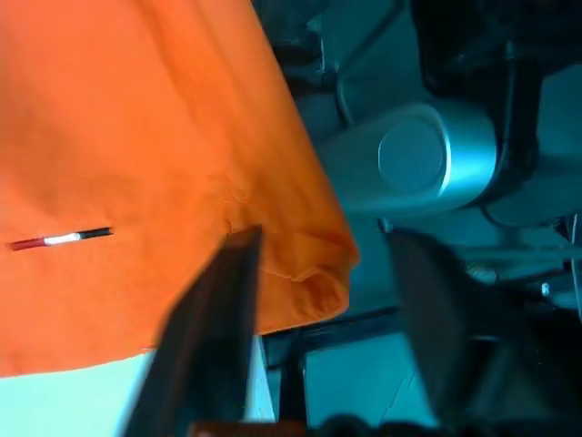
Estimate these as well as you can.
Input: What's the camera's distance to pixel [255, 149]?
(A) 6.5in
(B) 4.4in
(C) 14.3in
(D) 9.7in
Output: (B) 4.4in
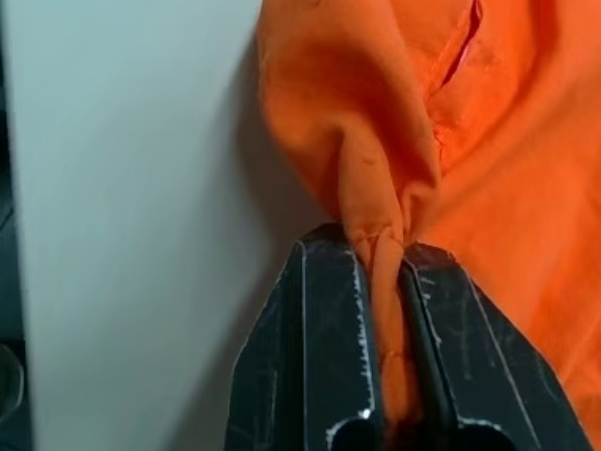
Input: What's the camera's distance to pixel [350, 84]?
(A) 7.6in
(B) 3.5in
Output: (B) 3.5in
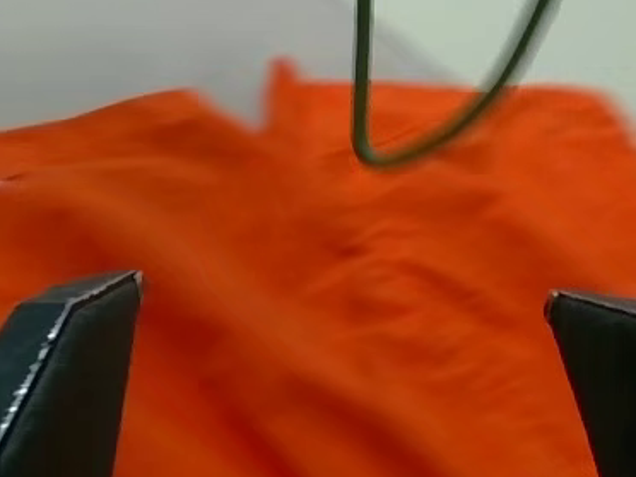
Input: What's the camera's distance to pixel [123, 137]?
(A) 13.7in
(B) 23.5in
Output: (A) 13.7in
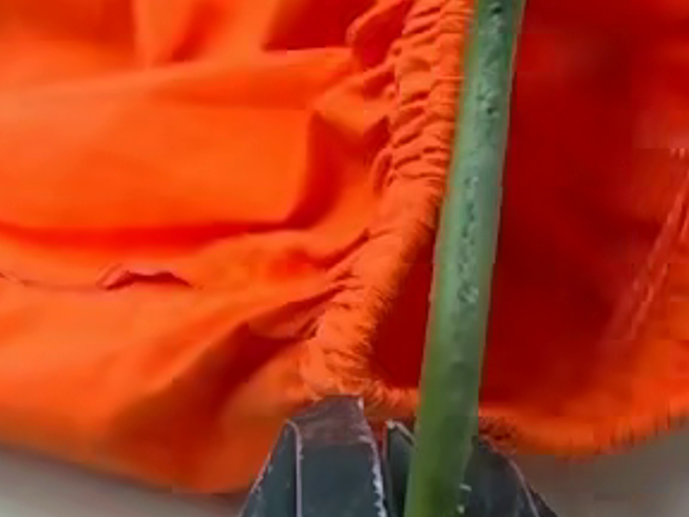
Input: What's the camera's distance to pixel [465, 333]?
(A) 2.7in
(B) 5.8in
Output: (A) 2.7in
